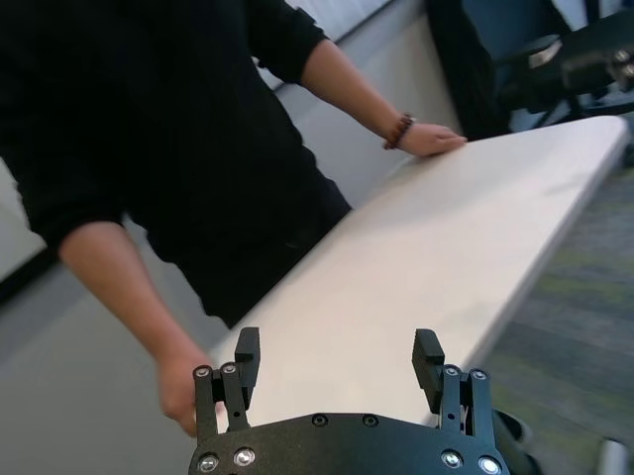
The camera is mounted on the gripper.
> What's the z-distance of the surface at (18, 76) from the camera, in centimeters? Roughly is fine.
51 cm
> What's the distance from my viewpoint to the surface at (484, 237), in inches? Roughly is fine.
17 in
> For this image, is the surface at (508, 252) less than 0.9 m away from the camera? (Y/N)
Y
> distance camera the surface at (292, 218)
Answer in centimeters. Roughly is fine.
74 cm
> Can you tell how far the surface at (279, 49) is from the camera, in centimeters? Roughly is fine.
70 cm
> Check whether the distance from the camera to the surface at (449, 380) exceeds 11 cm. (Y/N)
Y
